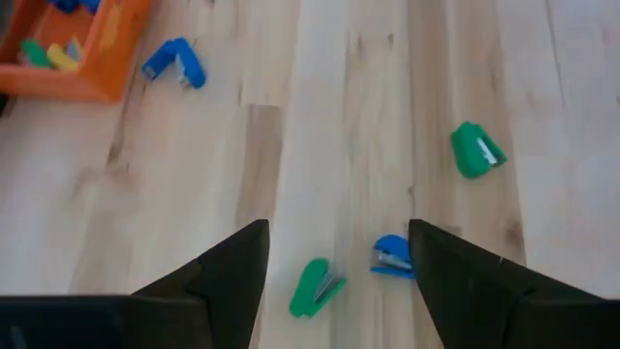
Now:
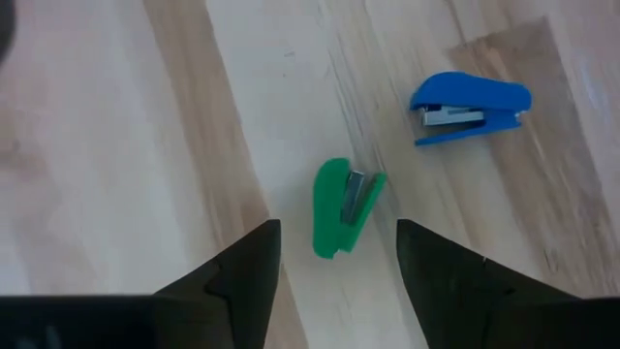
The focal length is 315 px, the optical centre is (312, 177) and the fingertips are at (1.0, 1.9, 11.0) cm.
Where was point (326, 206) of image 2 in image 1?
[306, 284]
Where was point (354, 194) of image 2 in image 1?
[324, 286]
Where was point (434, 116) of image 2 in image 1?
[385, 257]
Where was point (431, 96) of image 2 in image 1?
[385, 245]
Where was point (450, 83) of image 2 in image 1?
[397, 242]
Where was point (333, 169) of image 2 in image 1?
[319, 263]
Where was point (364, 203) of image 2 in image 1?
[328, 292]
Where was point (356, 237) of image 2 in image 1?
[317, 310]
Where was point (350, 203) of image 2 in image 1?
[319, 289]
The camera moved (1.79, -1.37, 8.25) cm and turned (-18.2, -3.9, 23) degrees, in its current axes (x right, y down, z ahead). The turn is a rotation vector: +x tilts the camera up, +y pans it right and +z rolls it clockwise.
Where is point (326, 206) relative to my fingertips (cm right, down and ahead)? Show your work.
Same point in image 1: (306, 284)
Lens distortion: small
Corrected for the turn = (306, 284) rotated by (18.2, 3.9, -23) degrees = (348, 173)
Shift in y = 173 − 206 = -33 px
Pixels from centre = 173 − 177 = -4 px
Depth = (focal length × move down − pixels from centre × move ahead) ÷ shift = (315 × (-1.37) − (-4) × 8.25) ÷ (-33) = (-431.55 − (-33)) ÷ (-33) = -398.55 ÷ (-33) = 12.1 cm
Right of the camera = (x − centre x) × depth ÷ focal length = (326 − 312) × 12.1 ÷ 315 = 0.5 cm
Down from the camera = (y − centre y) × depth ÷ focal length = (206 − 177) × 12.1 ÷ 315 = 1.1 cm
From the fingertips = (right, down, depth) − fingertips = (0.5, 1.1, 12.1) − (1.0, 1.9, 11.0) = (-0.5, -0.8, 1.1) cm
Between the fingers? maybe
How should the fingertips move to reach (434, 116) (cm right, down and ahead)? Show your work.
Same point in image 1: (385, 257)
Lens distortion: small
Corrected for the turn = (385, 257) rotated by (18.2, 3.9, -23) degrees = (412, 119)
Shift in x = 412 − 434 = -22 px
Pixels from centre = 412 − 312 = 100 px
Depth = (focal length × move right − pixels from centre × move ahead) ÷ shift = (315 × 1.79 − 100 × 8.25) ÷ (-22) = (563.85 − 825) ÷ (-22) = -261.15 ÷ (-22) = 11.9 cm
Right of the camera = (x − centre x) × depth ÷ focal length = (434 − 312) × 11.9 ÷ 315 = 4.6 cm
Down from the camera = (y − centre y) × depth ÷ focal length = (116 − 177) × 11.9 ÷ 315 = -2.3 cm
From the fingertips = (right, down, depth) − fingertips = (4.6, -2.3, 11.9) − (1.0, 1.9, 11.0) = (3.6, -4.2, 0.9) cm
Between the fingers? no
